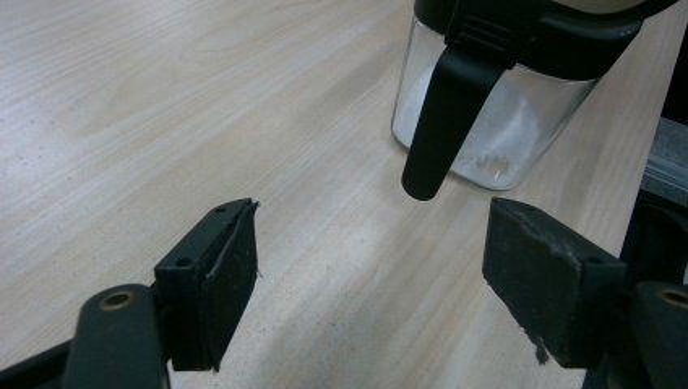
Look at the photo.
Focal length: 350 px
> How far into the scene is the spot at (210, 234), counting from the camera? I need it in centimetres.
That's 7.8 cm.
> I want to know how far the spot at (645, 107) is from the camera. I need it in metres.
Estimated at 0.222 m.
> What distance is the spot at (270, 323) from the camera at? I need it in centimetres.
Maybe 13.4 cm.
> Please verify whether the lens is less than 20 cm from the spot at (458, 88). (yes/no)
yes
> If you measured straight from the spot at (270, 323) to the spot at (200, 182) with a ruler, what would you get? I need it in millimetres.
Around 78 mm.
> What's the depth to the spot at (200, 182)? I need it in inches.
I'd say 6.7 in.
